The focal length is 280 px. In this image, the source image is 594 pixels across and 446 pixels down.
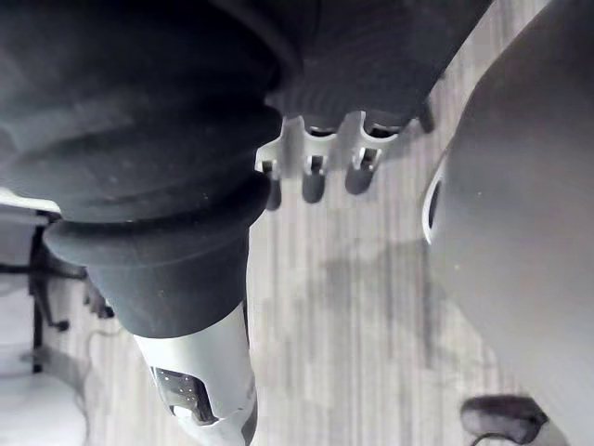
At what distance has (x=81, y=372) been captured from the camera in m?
1.20

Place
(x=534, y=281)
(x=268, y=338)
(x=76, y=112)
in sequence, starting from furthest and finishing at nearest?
(x=268, y=338), (x=534, y=281), (x=76, y=112)

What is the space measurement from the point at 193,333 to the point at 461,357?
1.998ft

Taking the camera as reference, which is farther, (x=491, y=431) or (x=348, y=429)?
(x=348, y=429)

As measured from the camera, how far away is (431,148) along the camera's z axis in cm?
58.8

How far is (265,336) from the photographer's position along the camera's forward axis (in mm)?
762

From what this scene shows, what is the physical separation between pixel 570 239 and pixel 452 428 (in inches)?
22.67

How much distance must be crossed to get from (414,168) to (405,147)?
5.5 cm

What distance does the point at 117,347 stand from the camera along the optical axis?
1.08 meters

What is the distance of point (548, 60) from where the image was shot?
121 millimetres

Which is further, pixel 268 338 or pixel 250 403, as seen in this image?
pixel 268 338

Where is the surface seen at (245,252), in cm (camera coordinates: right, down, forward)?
(-1.2, 0.5, 7.5)

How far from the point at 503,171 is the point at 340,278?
54.3cm

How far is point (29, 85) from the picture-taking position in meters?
0.04

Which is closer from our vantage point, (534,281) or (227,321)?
(227,321)

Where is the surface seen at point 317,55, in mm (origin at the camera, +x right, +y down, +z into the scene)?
(6, -39, 61)

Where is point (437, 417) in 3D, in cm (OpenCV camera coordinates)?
(28.0, 35.2, 54.0)

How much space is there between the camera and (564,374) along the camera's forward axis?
0.411 feet

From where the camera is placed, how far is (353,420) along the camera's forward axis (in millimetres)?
620

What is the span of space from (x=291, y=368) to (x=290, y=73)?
0.75 metres

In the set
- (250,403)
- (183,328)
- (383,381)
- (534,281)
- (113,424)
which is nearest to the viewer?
(183,328)

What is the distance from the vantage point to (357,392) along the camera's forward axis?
62.3 cm

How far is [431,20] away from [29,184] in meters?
0.08
